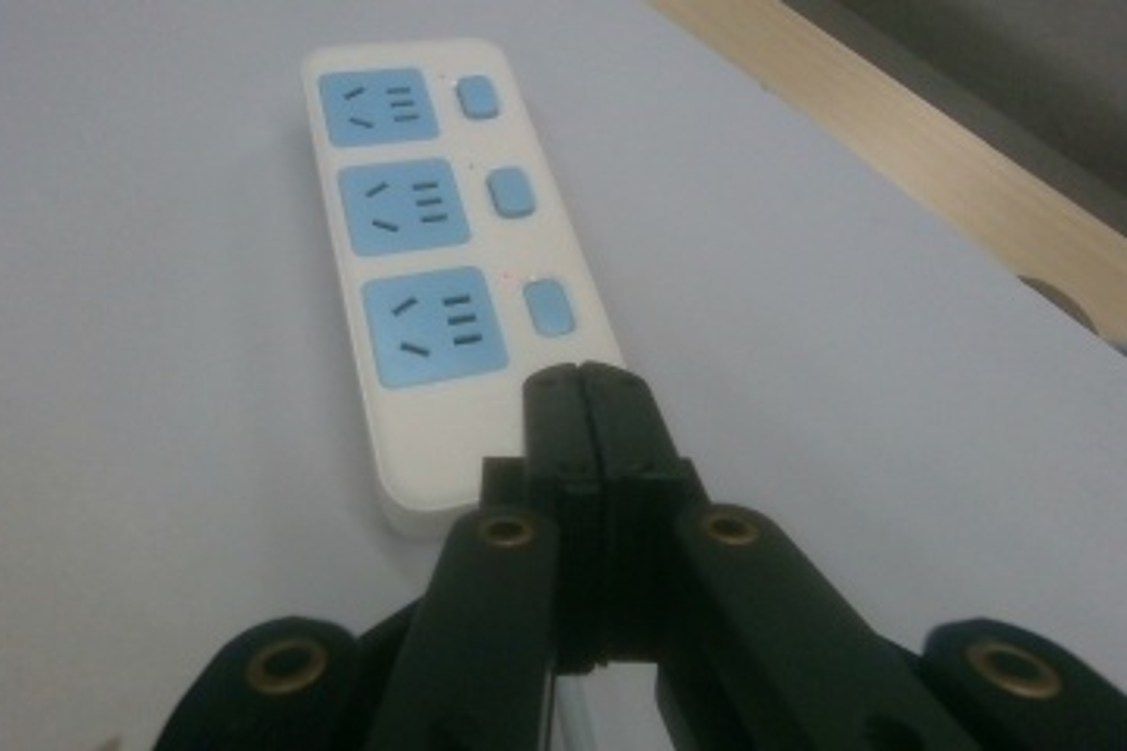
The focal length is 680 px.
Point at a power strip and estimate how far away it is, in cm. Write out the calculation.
Position in the image: (468, 283)
Opposite edges: (346, 298), (579, 253)
Apparent size = √((579 − 346)² + (298 − 253)²) = 237 px
True size ≈ 6.9 cm
Distance = focal length × true size / apparent size = 680 × 6.9 / 237 = 19.8 cm
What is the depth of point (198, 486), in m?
0.185
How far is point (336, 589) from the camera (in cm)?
17.8
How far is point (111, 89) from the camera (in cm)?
24.5
